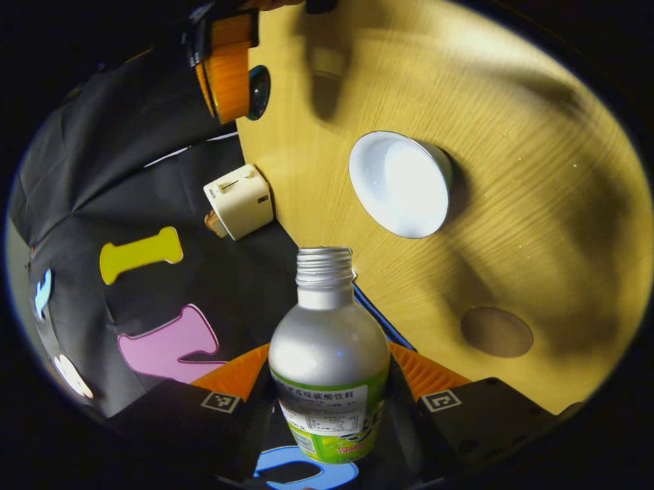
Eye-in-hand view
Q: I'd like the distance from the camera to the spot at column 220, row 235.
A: Looks like 23.9 inches.
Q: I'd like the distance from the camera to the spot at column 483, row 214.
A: Looks like 4.8 inches.
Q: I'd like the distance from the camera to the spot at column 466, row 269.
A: Looks like 6.4 inches.
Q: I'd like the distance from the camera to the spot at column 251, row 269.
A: Looks like 22.3 inches.
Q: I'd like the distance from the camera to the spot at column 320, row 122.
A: Looks like 8.3 inches.
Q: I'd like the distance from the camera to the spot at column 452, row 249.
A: Looks like 6.6 inches.
